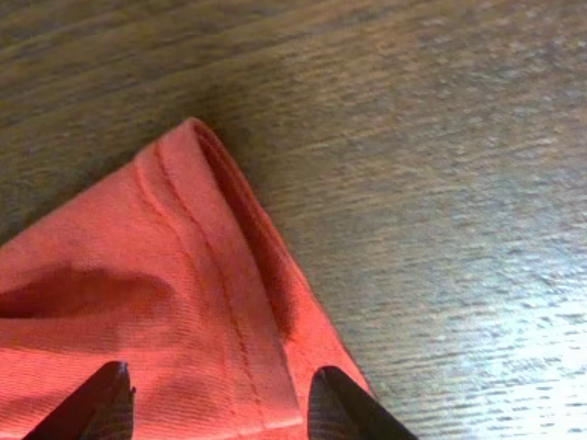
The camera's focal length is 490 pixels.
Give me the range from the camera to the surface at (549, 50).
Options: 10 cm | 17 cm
10 cm
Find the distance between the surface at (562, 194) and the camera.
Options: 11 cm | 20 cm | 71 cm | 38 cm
11 cm
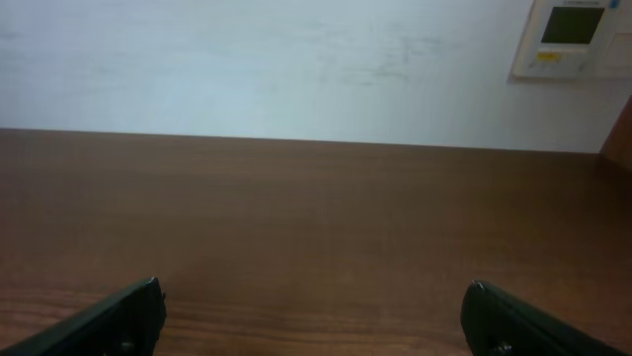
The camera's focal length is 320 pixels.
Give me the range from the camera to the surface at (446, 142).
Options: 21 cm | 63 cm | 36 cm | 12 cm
63 cm
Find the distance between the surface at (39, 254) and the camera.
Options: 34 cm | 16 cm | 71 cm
34 cm
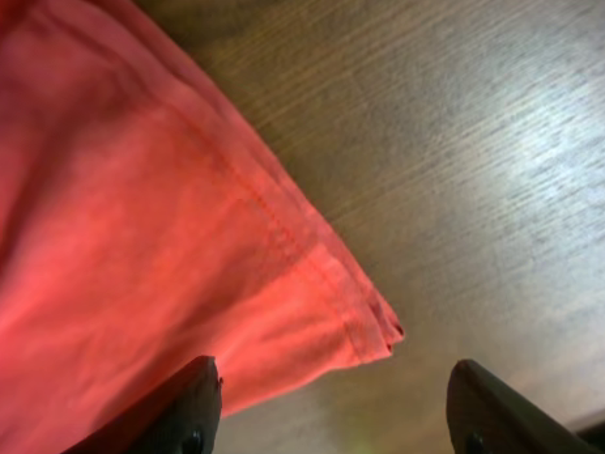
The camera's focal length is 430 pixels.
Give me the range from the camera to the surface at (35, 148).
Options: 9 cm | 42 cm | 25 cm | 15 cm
15 cm
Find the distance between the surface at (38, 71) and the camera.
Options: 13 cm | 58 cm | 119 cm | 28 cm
13 cm
